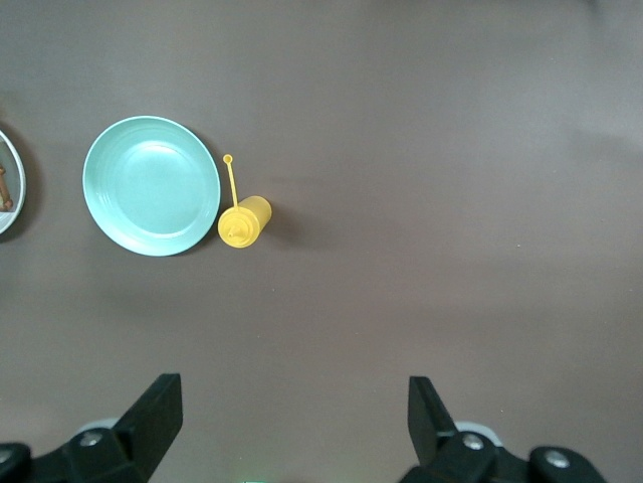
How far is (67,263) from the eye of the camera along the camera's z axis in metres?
0.60

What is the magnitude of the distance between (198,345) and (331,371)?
0.22 metres

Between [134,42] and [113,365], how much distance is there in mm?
500

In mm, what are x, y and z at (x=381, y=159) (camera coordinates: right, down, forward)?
(83, -121, 565)

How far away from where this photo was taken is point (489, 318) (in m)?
0.61

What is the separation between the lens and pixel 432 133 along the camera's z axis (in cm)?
55.7

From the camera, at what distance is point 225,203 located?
0.58 metres

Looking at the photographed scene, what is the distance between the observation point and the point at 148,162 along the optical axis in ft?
1.85

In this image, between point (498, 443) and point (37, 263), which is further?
point (498, 443)

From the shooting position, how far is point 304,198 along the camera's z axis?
578mm

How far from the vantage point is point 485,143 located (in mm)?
559

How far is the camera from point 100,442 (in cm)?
10.4

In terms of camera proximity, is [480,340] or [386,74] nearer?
[386,74]

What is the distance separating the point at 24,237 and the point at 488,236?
714 millimetres

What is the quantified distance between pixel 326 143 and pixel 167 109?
23.3cm

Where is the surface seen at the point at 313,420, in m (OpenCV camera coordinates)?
(-0.017, 0.298, 0.654)

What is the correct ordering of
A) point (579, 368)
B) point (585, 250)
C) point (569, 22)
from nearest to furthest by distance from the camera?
1. point (569, 22)
2. point (585, 250)
3. point (579, 368)

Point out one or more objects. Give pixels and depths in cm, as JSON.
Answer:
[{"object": "yellow squeeze bottle", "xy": [244, 222], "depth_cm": 43.1}, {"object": "mint-green plate", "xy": [151, 186], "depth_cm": 57.3}]
